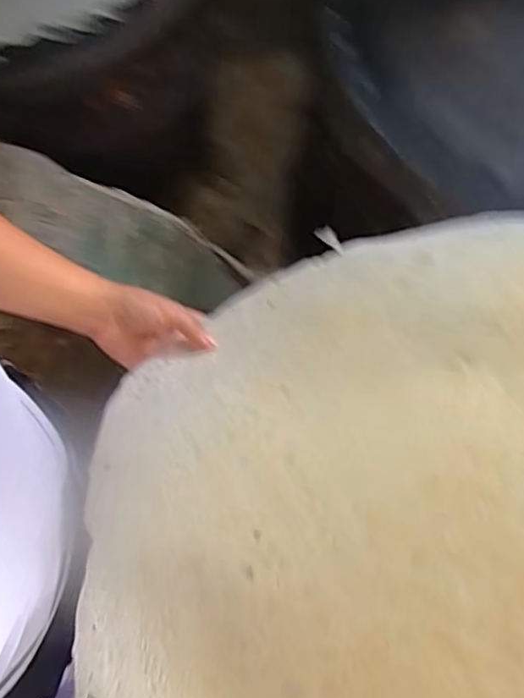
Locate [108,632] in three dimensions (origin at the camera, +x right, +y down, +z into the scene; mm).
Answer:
(-99, 179, 397)

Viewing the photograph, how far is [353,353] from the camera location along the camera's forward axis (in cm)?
50.3

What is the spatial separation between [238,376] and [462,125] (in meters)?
0.379

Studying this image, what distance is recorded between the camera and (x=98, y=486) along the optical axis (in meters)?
0.467

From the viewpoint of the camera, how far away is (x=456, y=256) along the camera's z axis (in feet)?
1.790

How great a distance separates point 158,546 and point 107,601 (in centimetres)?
4.7

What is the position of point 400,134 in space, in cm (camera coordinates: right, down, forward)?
(15.0, -23.6, 67.5)

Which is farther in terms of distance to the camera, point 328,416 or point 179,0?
point 179,0

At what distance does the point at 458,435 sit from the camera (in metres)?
0.427

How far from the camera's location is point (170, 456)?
1.551ft

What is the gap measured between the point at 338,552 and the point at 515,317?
0.223 metres

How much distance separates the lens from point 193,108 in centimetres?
104.8

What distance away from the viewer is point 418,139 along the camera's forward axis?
2.187ft

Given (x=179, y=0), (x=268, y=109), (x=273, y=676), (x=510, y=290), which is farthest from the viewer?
(x=268, y=109)

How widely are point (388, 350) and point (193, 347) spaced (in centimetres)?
17.1

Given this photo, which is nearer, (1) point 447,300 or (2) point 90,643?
(2) point 90,643

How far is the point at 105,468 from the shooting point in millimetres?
476

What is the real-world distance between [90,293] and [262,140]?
2.939 feet

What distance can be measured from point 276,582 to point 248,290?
29.0cm

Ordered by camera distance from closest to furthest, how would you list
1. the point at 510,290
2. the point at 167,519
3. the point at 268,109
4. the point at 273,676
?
the point at 273,676 → the point at 167,519 → the point at 510,290 → the point at 268,109

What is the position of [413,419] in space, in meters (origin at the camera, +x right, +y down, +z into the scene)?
(0.104, 0.047, 0.445)

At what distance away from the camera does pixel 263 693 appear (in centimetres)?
36.7

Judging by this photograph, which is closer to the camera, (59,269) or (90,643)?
(90,643)
